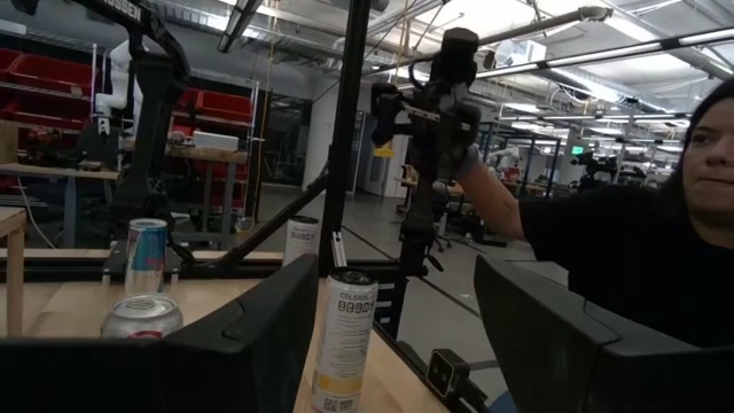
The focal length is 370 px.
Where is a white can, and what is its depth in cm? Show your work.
Location: (302, 228)
Endpoints: (286, 240), (317, 243)
Size in pixels = √((317 - 286)² + (243 - 240)²) = 31 px
Actual size ≈ 5.4 cm
Distance = focal length · actual size / size in pixels = 370 · 5.4 / 31 = 64.5 cm
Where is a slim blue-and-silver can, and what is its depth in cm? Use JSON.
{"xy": [146, 233], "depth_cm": 55.6}
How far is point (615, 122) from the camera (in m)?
4.36
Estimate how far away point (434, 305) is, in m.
3.10
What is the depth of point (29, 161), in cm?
234.9
